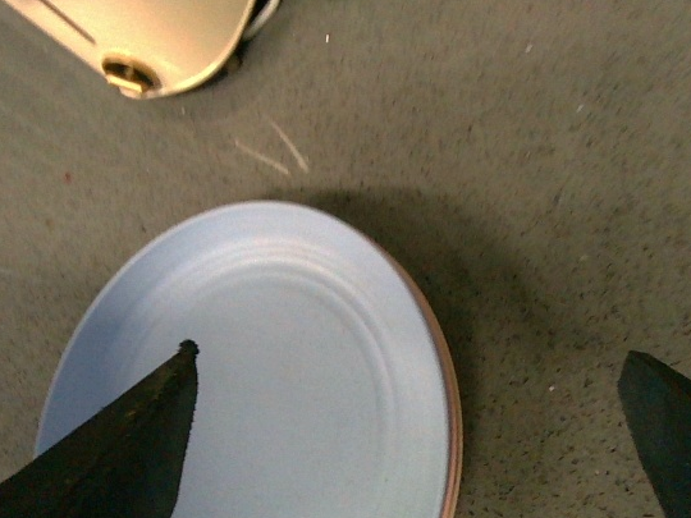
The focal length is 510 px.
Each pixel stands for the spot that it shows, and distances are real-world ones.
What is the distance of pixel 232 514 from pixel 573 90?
10.71 inches

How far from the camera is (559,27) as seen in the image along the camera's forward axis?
0.272 metres

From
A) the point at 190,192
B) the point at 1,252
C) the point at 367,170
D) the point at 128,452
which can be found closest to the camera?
the point at 128,452

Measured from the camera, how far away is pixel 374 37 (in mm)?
329

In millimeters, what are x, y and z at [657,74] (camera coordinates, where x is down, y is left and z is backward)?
(-90, -152, -241)

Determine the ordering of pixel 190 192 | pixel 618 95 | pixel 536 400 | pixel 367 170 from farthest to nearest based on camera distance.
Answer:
pixel 190 192, pixel 367 170, pixel 618 95, pixel 536 400

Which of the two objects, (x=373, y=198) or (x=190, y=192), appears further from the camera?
(x=190, y=192)

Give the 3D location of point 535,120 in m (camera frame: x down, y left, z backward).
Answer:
(-0.072, -0.099, -0.261)

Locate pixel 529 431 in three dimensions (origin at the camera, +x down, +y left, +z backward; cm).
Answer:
(7.4, -7.8, -21.5)

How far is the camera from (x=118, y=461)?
7.4cm

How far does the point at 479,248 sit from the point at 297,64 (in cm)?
19.2

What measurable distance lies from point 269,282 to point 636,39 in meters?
0.229

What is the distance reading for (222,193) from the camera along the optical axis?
34.4 cm

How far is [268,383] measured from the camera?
260 mm

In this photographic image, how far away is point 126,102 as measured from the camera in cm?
42.6

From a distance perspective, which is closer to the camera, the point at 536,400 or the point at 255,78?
the point at 536,400

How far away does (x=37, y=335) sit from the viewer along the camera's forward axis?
37.9 centimetres

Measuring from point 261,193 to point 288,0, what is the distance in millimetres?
161

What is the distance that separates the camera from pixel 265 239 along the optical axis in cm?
27.7

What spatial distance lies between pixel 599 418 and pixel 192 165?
29.8cm

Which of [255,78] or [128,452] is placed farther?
[255,78]

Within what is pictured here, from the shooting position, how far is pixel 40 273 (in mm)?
402

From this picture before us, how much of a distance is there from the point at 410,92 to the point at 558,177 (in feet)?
0.344
